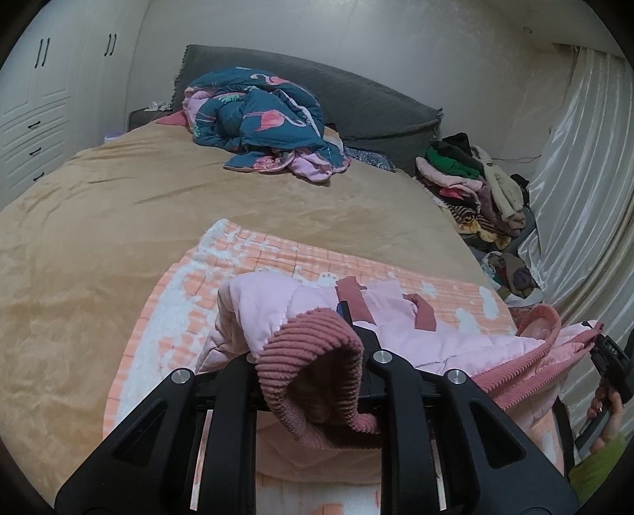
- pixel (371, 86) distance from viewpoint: 155.8 cm.
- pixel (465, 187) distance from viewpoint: 139.4 cm.
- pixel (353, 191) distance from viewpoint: 104.8 cm.
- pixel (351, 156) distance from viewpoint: 158.0 cm.
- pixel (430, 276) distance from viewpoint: 69.7 cm.
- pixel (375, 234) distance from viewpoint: 79.0 cm.
